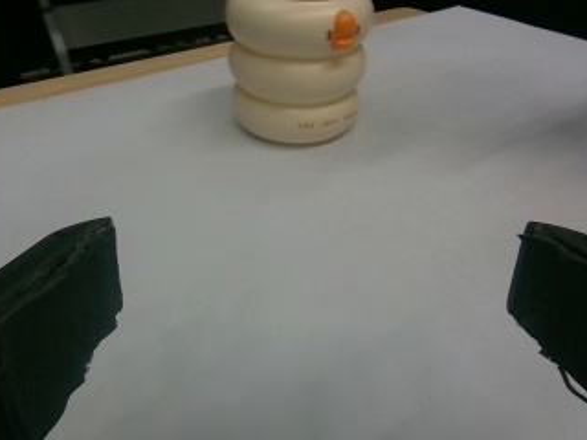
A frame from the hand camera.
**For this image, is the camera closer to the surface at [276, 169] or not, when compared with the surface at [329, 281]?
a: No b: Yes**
a

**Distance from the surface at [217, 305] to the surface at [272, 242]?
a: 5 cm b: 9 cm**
a

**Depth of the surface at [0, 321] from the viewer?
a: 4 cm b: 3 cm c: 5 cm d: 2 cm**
c

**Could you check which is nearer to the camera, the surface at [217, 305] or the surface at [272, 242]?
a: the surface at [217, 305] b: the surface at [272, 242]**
a

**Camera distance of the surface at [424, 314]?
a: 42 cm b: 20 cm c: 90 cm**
b

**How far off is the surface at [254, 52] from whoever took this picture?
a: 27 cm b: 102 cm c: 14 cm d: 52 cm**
a

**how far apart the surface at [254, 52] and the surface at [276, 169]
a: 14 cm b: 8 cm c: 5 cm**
b

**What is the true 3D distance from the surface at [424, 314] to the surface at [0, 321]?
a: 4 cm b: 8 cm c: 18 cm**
c

